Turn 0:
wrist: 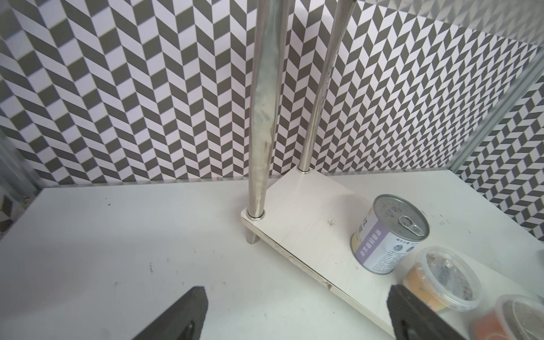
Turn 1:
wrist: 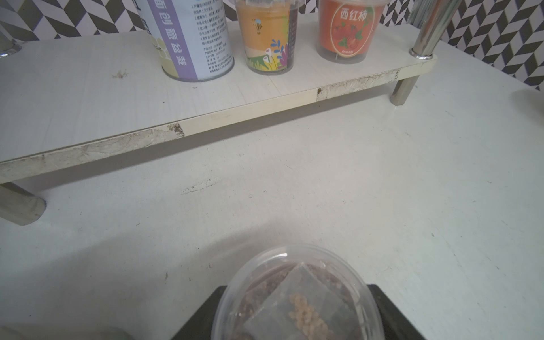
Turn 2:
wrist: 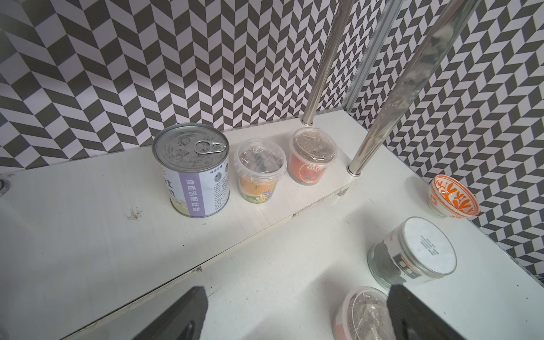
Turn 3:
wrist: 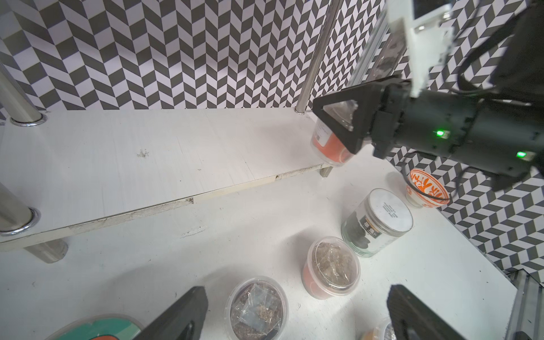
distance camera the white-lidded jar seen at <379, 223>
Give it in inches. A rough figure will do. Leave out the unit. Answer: 12
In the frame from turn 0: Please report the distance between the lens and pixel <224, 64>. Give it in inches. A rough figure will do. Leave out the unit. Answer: 13
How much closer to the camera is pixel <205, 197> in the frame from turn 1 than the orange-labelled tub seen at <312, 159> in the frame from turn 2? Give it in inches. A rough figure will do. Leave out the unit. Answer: 4
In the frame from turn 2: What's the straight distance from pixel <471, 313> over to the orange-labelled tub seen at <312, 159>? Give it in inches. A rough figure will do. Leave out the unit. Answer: 15
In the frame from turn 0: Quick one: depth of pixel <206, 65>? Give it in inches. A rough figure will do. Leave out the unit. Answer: 13
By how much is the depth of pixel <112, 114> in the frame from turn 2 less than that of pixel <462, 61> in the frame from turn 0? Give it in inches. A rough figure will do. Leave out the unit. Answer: 6
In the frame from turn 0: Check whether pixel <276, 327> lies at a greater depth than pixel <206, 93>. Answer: No
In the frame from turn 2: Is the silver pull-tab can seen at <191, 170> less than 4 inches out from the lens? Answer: No
